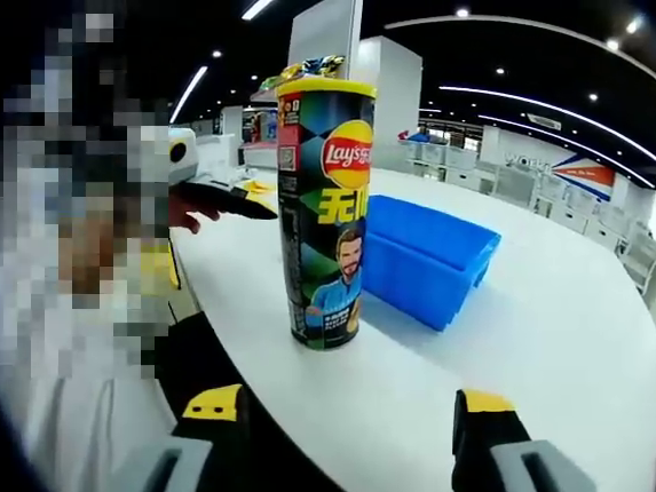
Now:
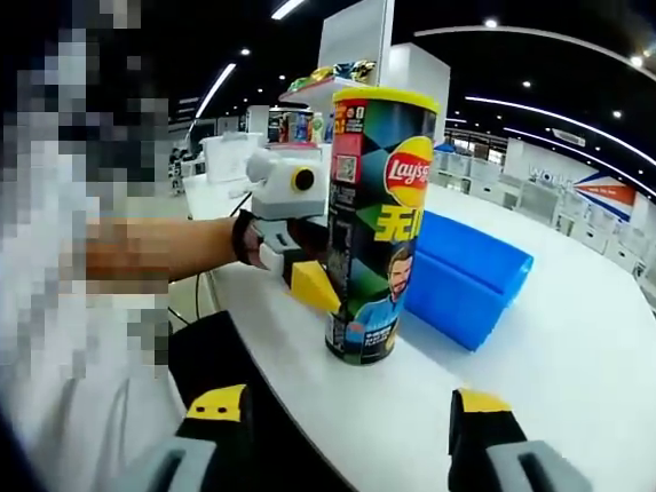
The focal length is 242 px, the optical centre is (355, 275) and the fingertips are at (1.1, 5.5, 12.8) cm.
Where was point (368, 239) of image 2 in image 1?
[312, 223]
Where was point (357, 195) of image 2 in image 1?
[299, 182]
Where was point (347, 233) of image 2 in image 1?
[293, 220]
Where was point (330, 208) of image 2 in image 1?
[279, 198]
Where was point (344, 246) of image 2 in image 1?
[292, 232]
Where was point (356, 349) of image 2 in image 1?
[318, 333]
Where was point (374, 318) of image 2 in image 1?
[330, 301]
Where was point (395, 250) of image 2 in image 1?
[341, 231]
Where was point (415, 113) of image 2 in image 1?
[351, 100]
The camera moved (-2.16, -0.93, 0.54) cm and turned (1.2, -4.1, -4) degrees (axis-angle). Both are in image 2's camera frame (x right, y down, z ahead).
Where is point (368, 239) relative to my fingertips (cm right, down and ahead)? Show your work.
In image 1: (312, 223)
Lens distortion: small
With the camera's turn undone = (312, 223) rotated by (-1.2, 4.1, 4) degrees = (333, 227)
Shift in x = 333 - 368 = -35 px
Pixels from centre = 333 - 355 = -22 px
Depth = (focal length · move right - pixels from centre · move ahead) / shift = (242 · (-2.16) - (-22) · 0.54) / (-35) = (-522.72 - (-11.88)) / (-35) = -510.84 / (-35) = 14.6 cm
Right of the camera = (x - centre x) · depth / focal length = (368 - 355) · 14.6 / 242 = 0.8 cm
Down from the camera = (y - centre y) · depth / focal length = (239 - 275) · 14.6 / 242 = -2.2 cm
From the fingertips = (right, down, depth) - fingertips = (0.8, -2.2, 14.6) - (1.1, 5.5, 12.8) = (-0.3, -7.7, 1.8) cm
Between the fingers? no
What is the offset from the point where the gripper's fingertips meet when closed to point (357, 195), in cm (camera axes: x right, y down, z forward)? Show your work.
In image 1: (299, 182)
Lens distortion: too large to triangulate
Depth by eye ≈ 13.3 cm
Right of the camera ≈ 0.1 cm
Down from the camera ≈ -4.6 cm
From the fingertips = (right, down, depth) - fingertips = (0.1, -4.6, 13.3) - (1.1, 5.5, 12.8) = (-1.0, -10.1, 0.5) cm
Between the fingers? no
